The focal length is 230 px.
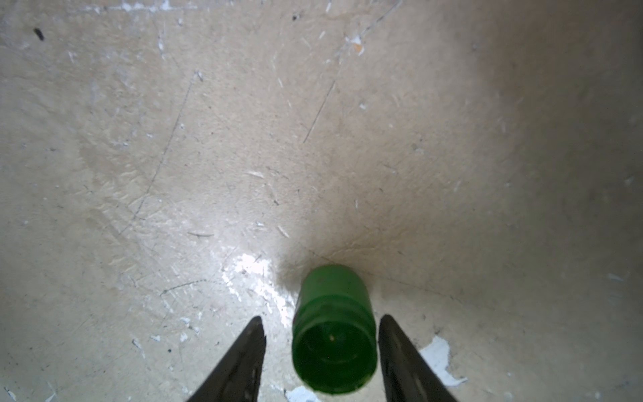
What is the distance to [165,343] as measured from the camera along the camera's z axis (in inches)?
4.71

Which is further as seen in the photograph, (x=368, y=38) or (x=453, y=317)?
(x=453, y=317)

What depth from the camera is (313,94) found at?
0.093m

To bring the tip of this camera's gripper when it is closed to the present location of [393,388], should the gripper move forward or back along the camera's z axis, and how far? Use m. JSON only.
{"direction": "back", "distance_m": 0.017}

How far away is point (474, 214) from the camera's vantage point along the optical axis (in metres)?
0.100

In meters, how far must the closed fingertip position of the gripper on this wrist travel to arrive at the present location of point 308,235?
0.037

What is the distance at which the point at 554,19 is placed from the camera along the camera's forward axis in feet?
0.280

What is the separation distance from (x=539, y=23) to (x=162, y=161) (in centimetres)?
16.2

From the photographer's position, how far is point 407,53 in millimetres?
89

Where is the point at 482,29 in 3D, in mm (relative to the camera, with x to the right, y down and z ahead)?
(63, -61, 87)

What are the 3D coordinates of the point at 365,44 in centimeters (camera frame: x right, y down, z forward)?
(1.8, -5.8, 8.9)

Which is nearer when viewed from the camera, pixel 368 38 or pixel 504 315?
pixel 368 38

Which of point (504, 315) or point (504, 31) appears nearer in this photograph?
point (504, 31)

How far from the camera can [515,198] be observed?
98 millimetres

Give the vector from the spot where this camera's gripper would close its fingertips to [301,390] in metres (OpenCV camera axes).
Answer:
(-0.011, 0.045, 0.027)

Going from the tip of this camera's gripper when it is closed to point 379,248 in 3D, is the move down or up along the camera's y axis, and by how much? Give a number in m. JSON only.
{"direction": "up", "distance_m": 0.030}

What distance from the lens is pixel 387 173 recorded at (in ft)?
0.323

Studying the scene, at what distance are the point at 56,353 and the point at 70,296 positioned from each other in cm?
3.6

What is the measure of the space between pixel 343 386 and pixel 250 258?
0.062m

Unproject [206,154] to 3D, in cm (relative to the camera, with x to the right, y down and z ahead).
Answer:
(-5.0, -1.9, 10.0)

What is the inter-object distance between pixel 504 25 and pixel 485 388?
158 mm

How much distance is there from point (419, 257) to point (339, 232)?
0.128ft

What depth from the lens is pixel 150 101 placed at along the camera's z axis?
9.6cm

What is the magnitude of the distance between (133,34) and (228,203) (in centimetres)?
7.4

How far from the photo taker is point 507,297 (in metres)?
0.107
